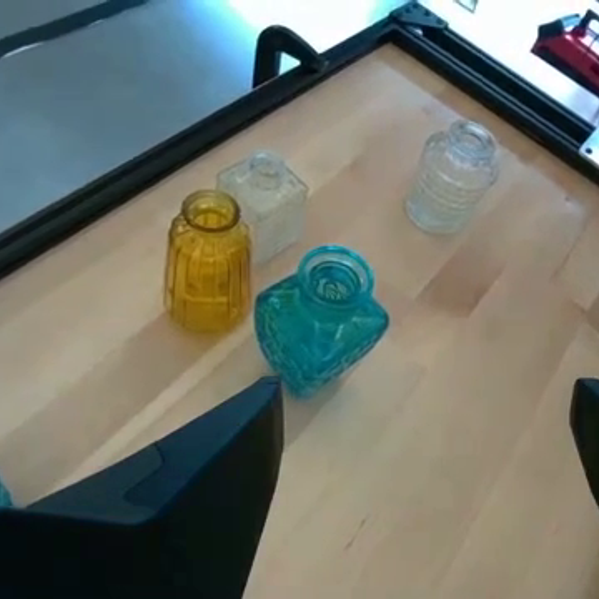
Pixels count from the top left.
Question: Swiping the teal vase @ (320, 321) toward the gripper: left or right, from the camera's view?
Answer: Right

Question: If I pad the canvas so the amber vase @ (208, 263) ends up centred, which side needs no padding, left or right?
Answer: Right

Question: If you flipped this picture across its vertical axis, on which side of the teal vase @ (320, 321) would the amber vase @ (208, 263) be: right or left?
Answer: Right

